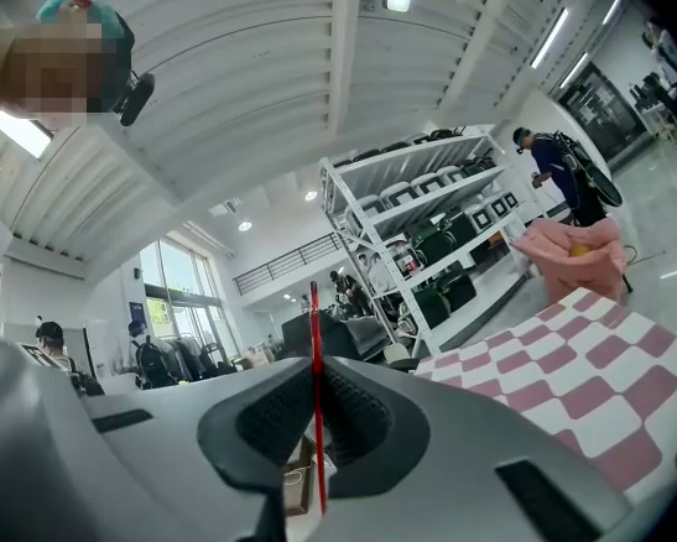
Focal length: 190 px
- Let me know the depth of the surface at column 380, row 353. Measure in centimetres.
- 200.1 cm.
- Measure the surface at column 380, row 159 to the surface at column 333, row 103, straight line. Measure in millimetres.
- 997 mm.
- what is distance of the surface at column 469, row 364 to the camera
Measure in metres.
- 0.459 m.
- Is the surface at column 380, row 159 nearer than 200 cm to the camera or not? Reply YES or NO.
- YES.
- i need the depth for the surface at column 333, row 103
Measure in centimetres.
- 152.5 cm.
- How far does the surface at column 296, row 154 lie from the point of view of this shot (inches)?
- 69.6 in.
